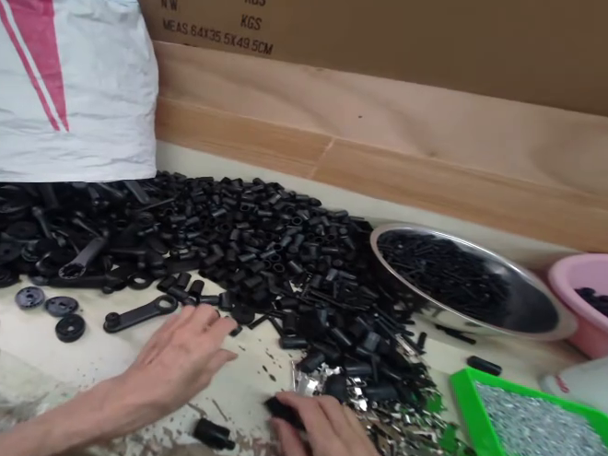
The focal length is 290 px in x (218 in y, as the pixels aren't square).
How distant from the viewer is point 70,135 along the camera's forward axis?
30.3cm

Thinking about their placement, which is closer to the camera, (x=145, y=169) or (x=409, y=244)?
(x=145, y=169)

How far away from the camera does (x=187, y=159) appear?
2.046 ft

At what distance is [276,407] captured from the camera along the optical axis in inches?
12.15

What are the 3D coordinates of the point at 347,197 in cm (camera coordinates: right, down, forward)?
(8.0, -8.5, 64.9)

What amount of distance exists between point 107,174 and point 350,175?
0.448 meters

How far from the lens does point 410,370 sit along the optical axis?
1.336ft

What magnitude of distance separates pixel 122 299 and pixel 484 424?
0.429 m

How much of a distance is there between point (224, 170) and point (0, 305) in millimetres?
510

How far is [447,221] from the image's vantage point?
673mm

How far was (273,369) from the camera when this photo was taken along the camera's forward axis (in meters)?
0.348

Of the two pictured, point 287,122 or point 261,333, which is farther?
point 287,122

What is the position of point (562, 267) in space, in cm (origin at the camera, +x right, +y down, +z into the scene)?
(40.1, 8.4, 64.4)

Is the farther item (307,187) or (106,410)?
(307,187)

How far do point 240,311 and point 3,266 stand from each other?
12.58 inches

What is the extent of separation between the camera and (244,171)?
62.5 centimetres

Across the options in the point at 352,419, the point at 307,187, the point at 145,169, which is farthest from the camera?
the point at 307,187

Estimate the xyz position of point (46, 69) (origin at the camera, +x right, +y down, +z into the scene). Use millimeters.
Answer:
(-296, -252, 256)

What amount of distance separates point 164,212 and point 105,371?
1.034 ft

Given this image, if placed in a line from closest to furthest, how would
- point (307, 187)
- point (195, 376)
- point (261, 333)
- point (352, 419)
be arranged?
point (195, 376), point (352, 419), point (261, 333), point (307, 187)

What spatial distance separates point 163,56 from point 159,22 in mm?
62

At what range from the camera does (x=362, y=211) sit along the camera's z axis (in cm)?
66.4

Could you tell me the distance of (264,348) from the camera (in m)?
0.368
